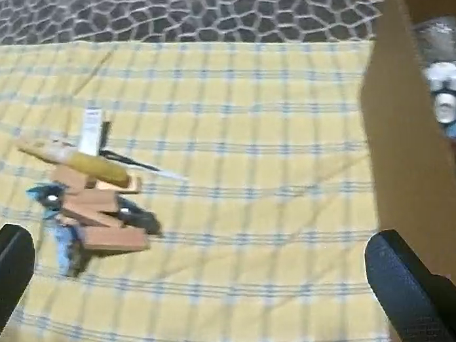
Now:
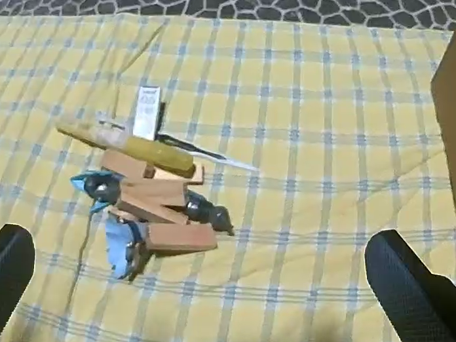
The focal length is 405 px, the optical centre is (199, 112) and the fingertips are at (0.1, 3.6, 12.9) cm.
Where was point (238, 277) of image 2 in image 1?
[166, 274]
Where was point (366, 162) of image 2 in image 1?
[289, 170]
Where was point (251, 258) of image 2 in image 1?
[179, 257]
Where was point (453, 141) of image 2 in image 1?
[376, 147]
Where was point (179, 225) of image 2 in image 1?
[114, 228]
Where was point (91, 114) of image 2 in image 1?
[46, 134]
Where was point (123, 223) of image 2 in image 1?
[65, 227]
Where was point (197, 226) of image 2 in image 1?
[130, 229]
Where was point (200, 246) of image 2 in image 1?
[132, 247]
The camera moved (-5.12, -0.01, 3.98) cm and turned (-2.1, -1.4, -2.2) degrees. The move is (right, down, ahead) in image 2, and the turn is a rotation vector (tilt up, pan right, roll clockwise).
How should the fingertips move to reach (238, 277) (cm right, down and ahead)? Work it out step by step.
Match in image 1: (166, 274)
Lens distortion: too large to triangulate
Depth ≈ 26.7 cm
Right of the camera ≈ 2.7 cm
Down from the camera ≈ 11.6 cm
From the fingertips = (right, down, depth) - fingertips = (2.7, 11.6, 26.7) - (0.1, 3.6, 12.9) = (2.6, 8.0, 13.8) cm
Between the fingers? no
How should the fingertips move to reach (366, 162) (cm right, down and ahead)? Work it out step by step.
Match in image 1: (289, 170)
Lens distortion: too large to triangulate
Depth ≈ 31.1 cm
Right of the camera ≈ 13.7 cm
Down from the camera ≈ 4.2 cm
From the fingertips = (right, down, depth) - fingertips = (13.7, 4.2, 31.1) - (0.1, 3.6, 12.9) = (13.6, 0.6, 18.2) cm
Between the fingers? no
